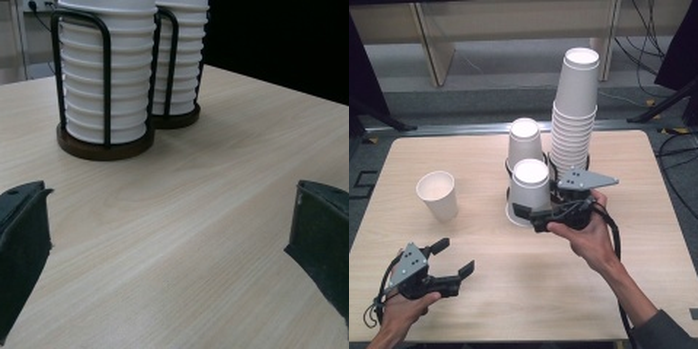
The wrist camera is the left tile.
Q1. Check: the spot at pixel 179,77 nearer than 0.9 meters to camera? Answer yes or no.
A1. yes

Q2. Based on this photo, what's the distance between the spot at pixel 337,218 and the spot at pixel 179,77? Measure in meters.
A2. 0.302

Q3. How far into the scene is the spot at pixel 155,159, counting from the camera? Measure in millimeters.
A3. 321

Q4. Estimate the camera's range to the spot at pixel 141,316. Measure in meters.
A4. 0.173

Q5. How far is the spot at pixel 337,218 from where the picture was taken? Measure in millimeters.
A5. 82

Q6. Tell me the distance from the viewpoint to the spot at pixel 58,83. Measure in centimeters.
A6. 29.8

